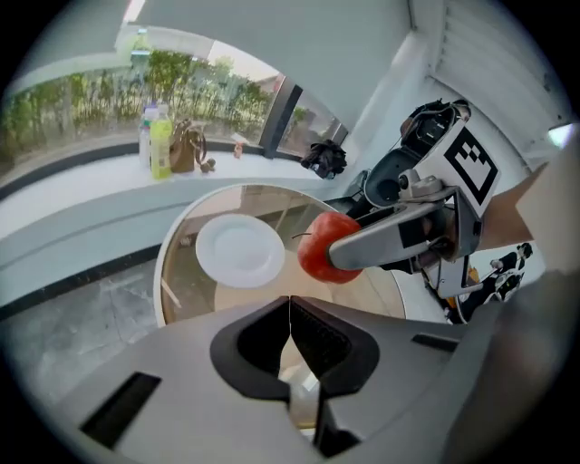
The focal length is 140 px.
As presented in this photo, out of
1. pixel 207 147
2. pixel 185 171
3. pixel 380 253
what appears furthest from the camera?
pixel 207 147

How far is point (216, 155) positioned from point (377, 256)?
807 mm

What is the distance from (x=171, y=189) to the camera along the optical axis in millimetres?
373

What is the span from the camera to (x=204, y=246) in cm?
19.6

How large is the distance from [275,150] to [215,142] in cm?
41.5

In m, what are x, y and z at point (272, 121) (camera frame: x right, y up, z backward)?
(-0.115, 0.712, -0.743)

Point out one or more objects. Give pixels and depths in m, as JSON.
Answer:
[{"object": "small bag", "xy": [183, 151], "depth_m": 0.356}, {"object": "apple", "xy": [322, 246], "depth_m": 0.118}, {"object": "plate", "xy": [238, 254], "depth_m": 0.218}]

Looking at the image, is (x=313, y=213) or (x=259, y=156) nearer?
(x=313, y=213)

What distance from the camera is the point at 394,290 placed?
34.6cm

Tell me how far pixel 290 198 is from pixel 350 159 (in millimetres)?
1297

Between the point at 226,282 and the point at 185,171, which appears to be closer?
the point at 226,282

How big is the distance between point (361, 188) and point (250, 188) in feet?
6.53

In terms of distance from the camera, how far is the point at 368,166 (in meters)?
1.82

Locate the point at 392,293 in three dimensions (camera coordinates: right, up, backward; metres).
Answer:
(0.313, -0.188, -0.340)

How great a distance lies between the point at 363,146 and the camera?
4.079 feet

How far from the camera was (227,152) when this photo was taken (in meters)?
0.69

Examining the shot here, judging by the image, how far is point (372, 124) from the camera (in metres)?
1.10

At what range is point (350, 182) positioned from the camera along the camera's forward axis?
1.78m
